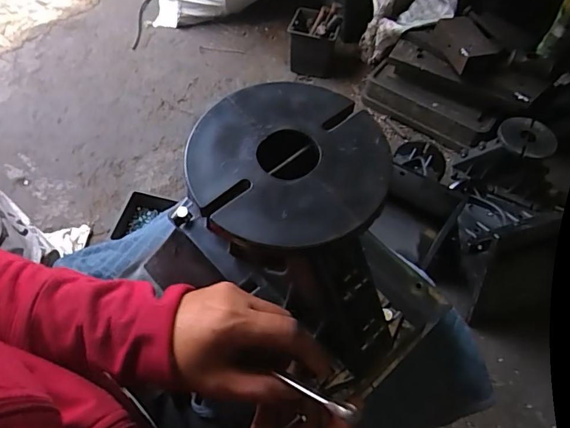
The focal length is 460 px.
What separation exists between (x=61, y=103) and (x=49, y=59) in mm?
208

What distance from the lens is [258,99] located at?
0.283 m

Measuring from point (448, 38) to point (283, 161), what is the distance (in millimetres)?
1036

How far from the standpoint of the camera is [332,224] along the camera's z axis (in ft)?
0.785

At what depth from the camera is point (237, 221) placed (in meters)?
0.241

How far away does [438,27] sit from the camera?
117.9cm

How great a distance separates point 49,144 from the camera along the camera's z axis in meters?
1.133

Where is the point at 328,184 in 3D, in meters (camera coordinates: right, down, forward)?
(0.024, -0.016, 0.253)

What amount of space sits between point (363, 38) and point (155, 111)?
2.041ft

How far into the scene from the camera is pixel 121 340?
0.301 m

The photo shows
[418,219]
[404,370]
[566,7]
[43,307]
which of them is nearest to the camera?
[43,307]

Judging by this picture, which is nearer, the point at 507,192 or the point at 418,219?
the point at 418,219

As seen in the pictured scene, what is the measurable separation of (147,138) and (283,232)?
1.011 meters

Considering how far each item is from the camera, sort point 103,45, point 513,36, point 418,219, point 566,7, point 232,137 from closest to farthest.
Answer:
point 232,137, point 418,219, point 566,7, point 513,36, point 103,45

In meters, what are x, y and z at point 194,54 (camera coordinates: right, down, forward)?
(-0.269, -0.476, 1.355)

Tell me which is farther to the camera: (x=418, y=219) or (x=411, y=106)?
(x=411, y=106)

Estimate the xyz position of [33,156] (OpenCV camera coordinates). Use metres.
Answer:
(-0.622, -0.142, 1.105)

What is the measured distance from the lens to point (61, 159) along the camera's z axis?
110.0 centimetres

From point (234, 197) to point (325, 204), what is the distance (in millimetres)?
50

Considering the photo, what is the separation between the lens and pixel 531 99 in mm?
1105

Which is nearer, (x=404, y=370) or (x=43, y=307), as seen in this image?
(x=43, y=307)

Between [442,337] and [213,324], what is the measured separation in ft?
0.868

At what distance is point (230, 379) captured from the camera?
0.301 meters
